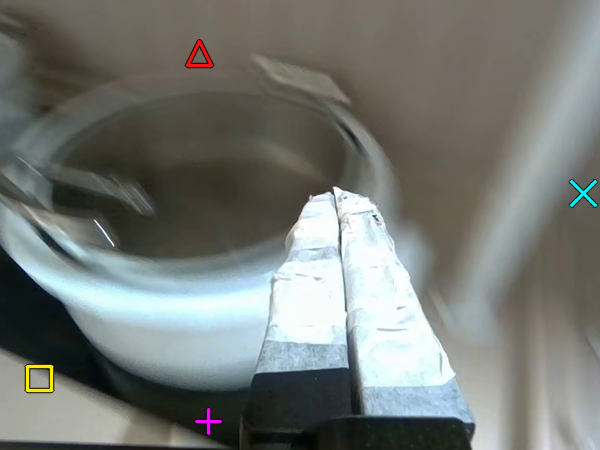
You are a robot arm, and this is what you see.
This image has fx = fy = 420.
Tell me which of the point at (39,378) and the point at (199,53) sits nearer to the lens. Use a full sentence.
Comparing how far the point at (39,378) and the point at (199,53) are from the camera, the nearer is the point at (39,378).
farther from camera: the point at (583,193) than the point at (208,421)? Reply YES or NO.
YES
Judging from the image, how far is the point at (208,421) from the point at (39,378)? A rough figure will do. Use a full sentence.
The point at (208,421) and the point at (39,378) are 15 cm apart.
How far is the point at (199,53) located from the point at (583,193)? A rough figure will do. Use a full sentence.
The direct distance between the point at (199,53) and the point at (583,193) works out to 55 cm.
